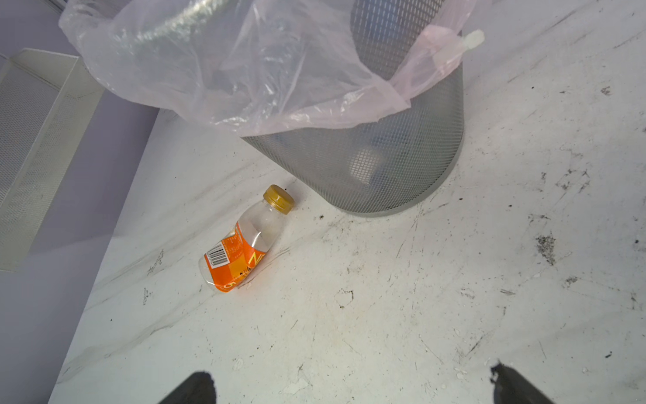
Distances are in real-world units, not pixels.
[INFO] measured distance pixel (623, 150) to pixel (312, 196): 13.7 inches
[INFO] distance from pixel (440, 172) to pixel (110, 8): 12.1 inches
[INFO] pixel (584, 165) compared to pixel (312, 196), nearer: pixel (584, 165)
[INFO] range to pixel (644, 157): 9.8 inches
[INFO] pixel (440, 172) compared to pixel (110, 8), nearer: pixel (110, 8)
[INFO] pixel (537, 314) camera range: 9.6 inches
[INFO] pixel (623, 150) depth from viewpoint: 10.2 inches
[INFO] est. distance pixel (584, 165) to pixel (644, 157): 1.8 inches
